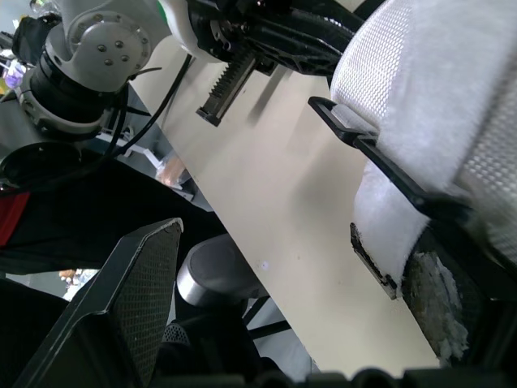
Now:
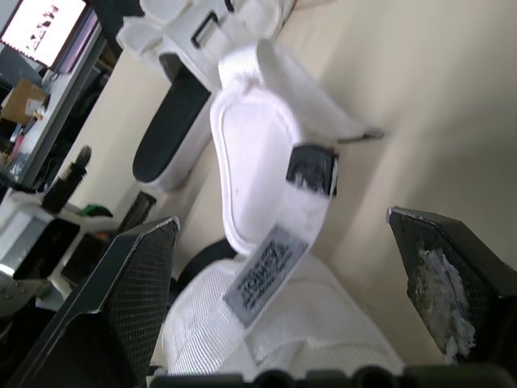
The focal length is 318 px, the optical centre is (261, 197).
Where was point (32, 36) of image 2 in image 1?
out of view
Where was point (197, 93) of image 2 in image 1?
out of view
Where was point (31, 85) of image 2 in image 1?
out of view
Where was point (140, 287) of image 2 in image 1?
on the gripper
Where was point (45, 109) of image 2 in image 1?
out of view
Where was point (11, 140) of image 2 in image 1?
out of view
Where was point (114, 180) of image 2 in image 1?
out of view
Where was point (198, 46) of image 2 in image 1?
out of view
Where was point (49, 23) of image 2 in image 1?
out of view
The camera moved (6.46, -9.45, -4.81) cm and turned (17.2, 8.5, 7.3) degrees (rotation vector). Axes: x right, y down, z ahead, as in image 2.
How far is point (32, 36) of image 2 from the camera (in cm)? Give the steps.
Same point in image 1: out of view, so can't triangulate
Estimated depth ≈ 129.6 cm
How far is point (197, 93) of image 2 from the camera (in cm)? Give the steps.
Same point in image 1: out of view, so can't triangulate
Estimated depth ≈ 30.2 cm
